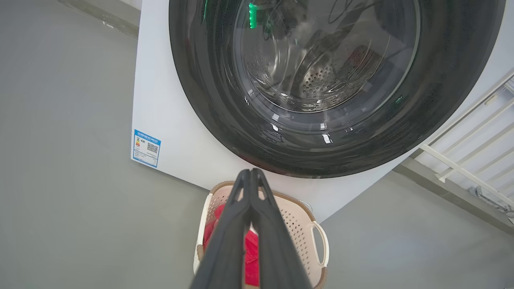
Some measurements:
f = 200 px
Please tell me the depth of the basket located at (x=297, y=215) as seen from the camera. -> ~0.521m
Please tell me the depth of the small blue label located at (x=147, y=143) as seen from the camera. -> ~0.476m
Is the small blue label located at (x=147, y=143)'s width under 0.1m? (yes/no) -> Yes
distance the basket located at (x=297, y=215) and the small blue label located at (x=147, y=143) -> ~0.422m
